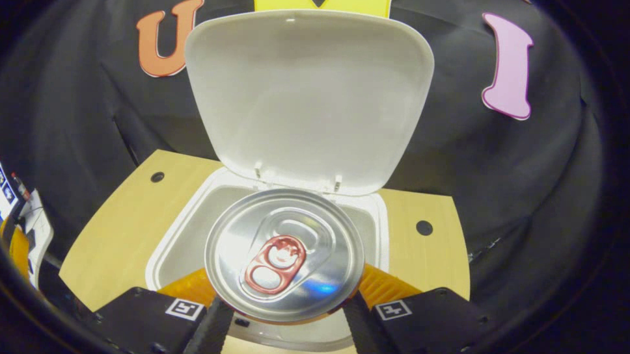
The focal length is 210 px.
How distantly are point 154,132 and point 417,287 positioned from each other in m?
1.022

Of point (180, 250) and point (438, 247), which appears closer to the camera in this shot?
point (180, 250)

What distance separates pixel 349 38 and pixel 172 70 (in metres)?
0.606

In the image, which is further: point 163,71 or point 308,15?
point 163,71

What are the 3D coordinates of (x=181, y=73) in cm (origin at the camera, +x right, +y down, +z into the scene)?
(-37.9, -34.2, 43.5)

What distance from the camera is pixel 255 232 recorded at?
9.5cm

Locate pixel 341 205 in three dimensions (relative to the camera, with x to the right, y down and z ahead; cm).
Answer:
(2.8, 3.4, 21.7)

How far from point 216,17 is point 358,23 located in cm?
49.0

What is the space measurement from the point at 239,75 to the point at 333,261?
0.155 metres

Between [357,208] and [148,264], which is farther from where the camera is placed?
[357,208]

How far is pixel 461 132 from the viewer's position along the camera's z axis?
0.400 m

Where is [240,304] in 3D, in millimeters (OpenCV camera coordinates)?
(-32, 68, 74)

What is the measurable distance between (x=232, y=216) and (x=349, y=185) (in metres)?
0.142

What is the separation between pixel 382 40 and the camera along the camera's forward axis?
100mm

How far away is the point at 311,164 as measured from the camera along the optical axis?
201mm

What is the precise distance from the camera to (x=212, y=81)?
0.138 meters

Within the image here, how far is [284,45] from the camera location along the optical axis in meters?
0.113

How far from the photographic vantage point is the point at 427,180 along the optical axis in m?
0.552

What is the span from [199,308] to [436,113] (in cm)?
51.4

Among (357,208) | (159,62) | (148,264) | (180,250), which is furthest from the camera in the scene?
(159,62)

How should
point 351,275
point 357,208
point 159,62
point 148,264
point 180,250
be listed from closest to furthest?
point 351,275
point 148,264
point 180,250
point 357,208
point 159,62

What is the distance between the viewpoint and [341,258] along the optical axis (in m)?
0.092

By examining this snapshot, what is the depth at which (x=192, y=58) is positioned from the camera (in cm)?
11.8
